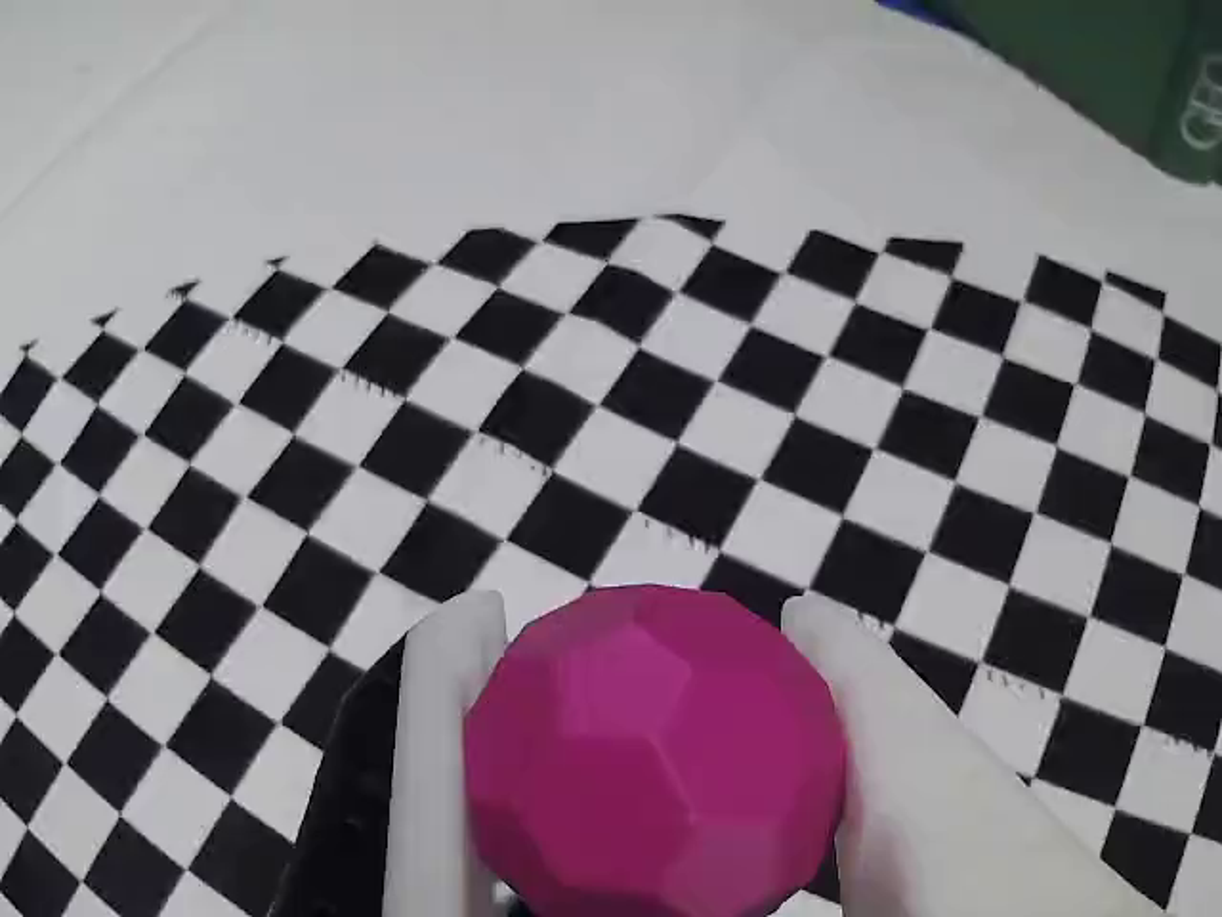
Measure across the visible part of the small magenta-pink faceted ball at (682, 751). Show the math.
Physical size ≈ 3.2 cm
Edge pixels: (466, 751), (844, 751)
Apparent size = 844 − 466 = 378 px
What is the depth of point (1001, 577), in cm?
21.6
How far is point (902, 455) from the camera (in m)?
0.234
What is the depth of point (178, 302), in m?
0.255
